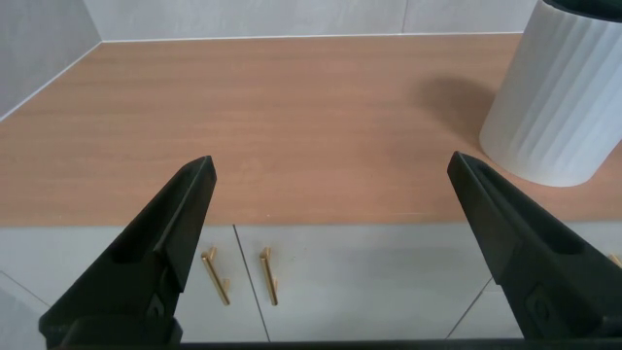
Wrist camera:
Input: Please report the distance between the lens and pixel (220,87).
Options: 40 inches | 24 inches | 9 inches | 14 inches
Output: 24 inches
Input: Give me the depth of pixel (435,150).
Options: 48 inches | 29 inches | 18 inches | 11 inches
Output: 18 inches
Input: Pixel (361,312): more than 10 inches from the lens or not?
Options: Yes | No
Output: Yes
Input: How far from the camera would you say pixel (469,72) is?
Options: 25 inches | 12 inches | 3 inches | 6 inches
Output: 25 inches
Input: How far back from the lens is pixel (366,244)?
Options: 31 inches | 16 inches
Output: 16 inches
